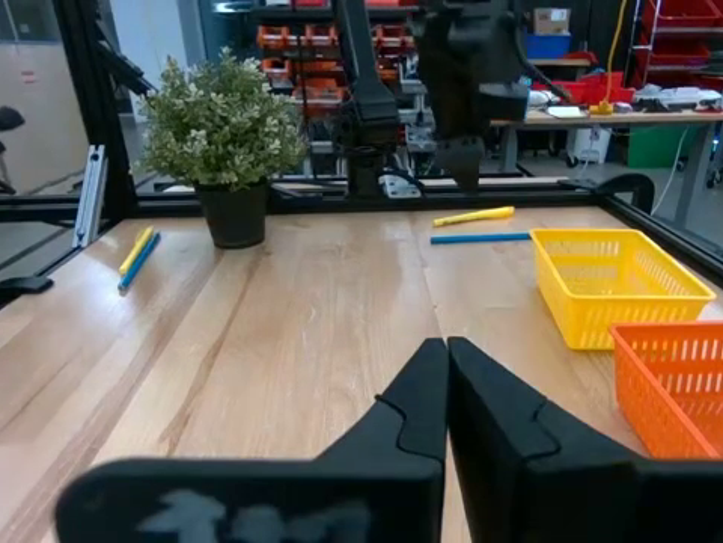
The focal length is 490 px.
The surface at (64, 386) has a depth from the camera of 379 mm.
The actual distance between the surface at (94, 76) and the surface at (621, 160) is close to 5208 mm.
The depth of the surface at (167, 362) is 402 mm.
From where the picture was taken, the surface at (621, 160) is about 4799 mm away.
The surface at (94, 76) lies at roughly 662 mm from the camera.
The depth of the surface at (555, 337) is 410 mm.
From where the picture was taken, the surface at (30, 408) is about 358 mm away.
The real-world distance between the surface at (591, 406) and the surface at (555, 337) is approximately 90 mm.
